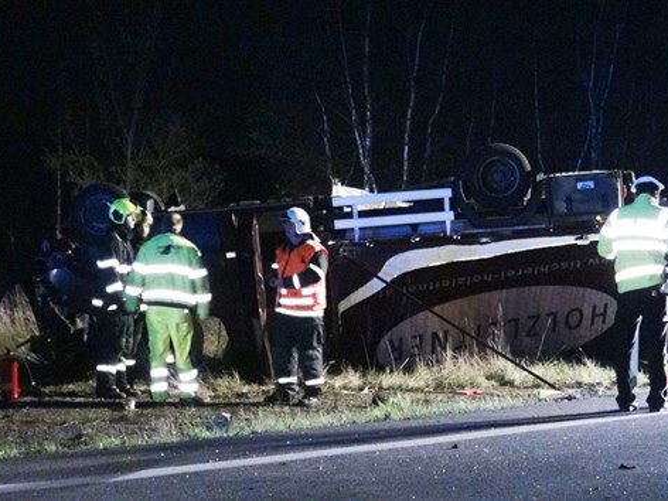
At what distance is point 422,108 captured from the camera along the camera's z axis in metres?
31.8

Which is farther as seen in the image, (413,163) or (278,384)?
(413,163)

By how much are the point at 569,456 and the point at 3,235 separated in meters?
28.6

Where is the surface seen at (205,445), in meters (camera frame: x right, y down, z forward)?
(-0.81, 1.23, 9.00)

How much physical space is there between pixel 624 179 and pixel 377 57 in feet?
58.8

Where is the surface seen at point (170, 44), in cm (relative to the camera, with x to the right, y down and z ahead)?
(-374, -472, 3274)

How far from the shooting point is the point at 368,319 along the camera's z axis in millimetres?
13637

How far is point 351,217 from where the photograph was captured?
13.8m

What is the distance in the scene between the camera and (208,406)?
11.9 meters

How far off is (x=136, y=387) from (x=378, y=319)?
7.88 feet

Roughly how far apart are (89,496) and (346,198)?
673 centimetres

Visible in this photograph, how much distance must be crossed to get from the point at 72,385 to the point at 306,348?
3101 millimetres

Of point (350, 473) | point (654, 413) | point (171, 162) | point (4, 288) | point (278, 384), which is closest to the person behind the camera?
point (350, 473)

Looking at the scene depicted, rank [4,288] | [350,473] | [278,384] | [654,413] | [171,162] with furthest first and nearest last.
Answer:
[171,162] → [4,288] → [278,384] → [654,413] → [350,473]

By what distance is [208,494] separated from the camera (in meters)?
7.10

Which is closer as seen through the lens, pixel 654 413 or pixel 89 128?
pixel 654 413

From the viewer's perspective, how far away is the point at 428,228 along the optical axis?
1385cm

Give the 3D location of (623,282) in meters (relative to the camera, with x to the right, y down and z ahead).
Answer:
(2.08, 0.23, 10.21)

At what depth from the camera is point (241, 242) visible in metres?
13.6

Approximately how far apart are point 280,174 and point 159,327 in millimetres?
18413

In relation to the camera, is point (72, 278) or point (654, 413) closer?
point (654, 413)

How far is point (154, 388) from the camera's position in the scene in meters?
12.2

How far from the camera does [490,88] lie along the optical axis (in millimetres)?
32807
